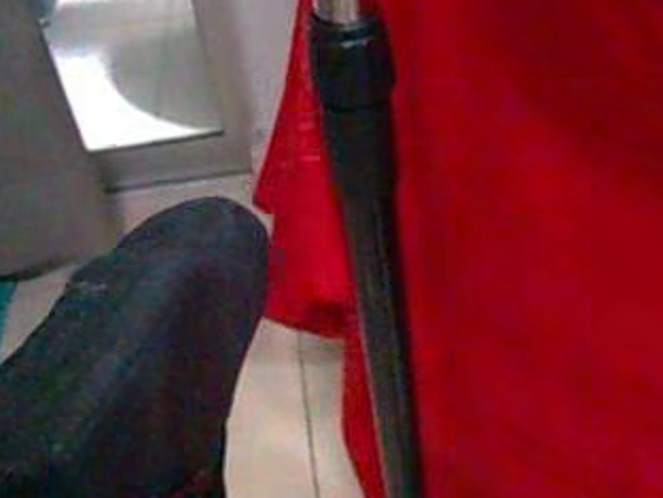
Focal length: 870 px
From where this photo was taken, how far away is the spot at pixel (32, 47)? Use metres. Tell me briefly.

1.064 metres.

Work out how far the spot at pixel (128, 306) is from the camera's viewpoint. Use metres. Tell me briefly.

It's 0.077 metres away.

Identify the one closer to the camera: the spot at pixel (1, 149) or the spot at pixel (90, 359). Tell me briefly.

Should be the spot at pixel (90, 359).

